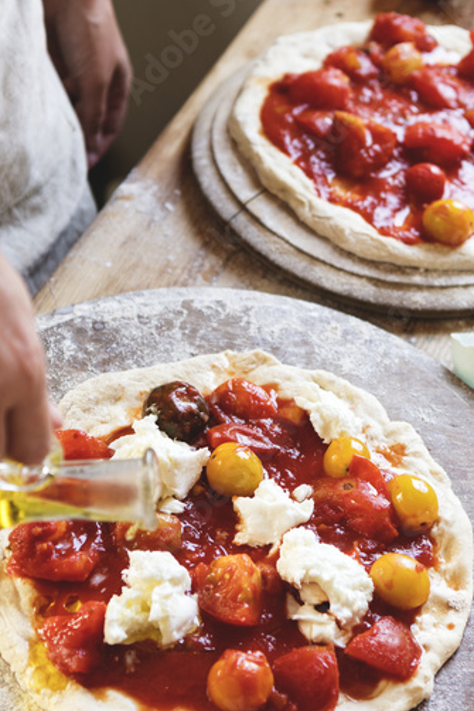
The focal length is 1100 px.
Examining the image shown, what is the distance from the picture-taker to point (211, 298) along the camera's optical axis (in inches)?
80.2

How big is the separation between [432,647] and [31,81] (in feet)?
4.60

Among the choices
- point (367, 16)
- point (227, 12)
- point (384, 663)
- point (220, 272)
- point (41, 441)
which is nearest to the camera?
point (41, 441)

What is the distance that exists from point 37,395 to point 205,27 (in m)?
3.44

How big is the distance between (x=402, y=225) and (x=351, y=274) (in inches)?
6.7

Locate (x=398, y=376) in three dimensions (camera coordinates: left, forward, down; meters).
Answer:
(-0.29, 1.96, 0.04)

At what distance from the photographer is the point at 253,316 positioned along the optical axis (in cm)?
201

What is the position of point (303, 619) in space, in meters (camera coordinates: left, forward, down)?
(-0.10, 1.59, 0.38)

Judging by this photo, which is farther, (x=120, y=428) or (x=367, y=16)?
(x=367, y=16)

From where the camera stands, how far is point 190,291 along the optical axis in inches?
80.7

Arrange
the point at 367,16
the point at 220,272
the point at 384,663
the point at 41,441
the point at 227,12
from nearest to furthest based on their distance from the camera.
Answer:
1. the point at 41,441
2. the point at 384,663
3. the point at 220,272
4. the point at 367,16
5. the point at 227,12

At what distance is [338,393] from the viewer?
1886 millimetres

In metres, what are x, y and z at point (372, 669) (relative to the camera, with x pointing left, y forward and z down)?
(-0.19, 1.57, 0.44)

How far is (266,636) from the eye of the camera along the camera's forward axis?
5.24 ft

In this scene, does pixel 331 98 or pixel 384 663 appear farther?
pixel 331 98

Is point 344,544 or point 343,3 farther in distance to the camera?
point 343,3

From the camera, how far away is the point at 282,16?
8.89 feet

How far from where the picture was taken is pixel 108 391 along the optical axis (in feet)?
6.03

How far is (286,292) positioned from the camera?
2151 millimetres

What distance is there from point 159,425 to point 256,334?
12.1 inches

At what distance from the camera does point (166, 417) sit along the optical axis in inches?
69.7

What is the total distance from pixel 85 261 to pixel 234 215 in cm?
31

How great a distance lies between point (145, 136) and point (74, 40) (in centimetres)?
184
